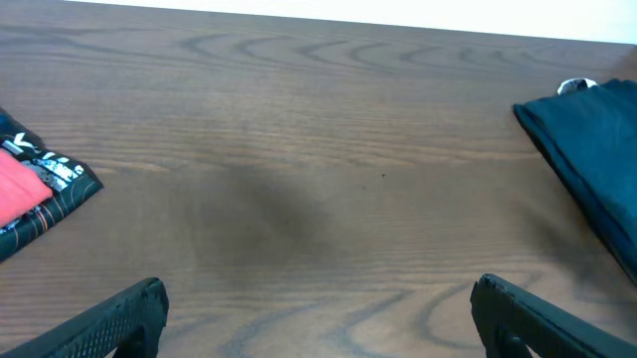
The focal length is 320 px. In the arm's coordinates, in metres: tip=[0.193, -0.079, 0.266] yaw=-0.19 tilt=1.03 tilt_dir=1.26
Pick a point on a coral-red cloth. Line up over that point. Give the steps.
Coral-red cloth: at (25, 192)
Spot straight below the gripper: (264, 356)
Offset right in the image ~ -0.249 m
Offset up in the image ~ 0.133 m
Image right, in the arm's axes = (cos(yaw), sin(yaw)) = (cos(-0.19), sin(-0.19)) = (0.982, -0.189)
Image up, in the arm's axes = (-sin(yaw), cos(yaw)) = (0.189, 0.982)
Move = offset right * image right + offset up * image up = -0.249 * (0.982, -0.189) + 0.133 * (0.189, 0.982) = (-0.219, 0.178) m
Target = tip + move = (0.193, -0.079) + (-0.219, 0.178) = (-0.026, 0.099) m
Length of the move = sqrt((-0.219)**2 + 0.178**2) = 0.282 m
Already lined up (within 0.02 m)? 0.282 >= 0.02, so no
